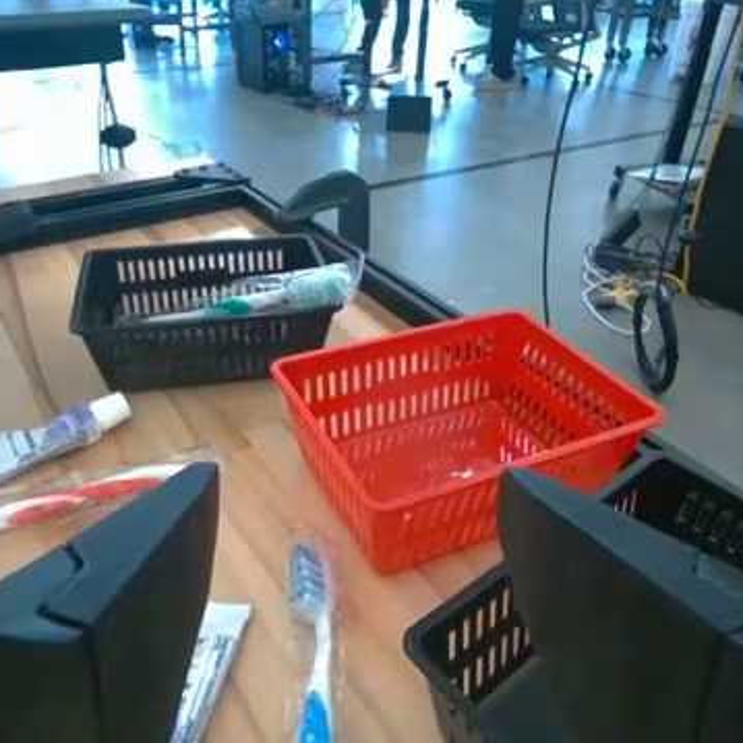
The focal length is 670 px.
How far forward until the jaws are level with the red basket at (470, 421)?
approximately 24.9 cm
Should the hand be moved left or right to match up with the black basket at (201, 315)?
left
Tell me how much farther the gripper must advance to line up with the black basket at (201, 315).
approximately 30.0 cm
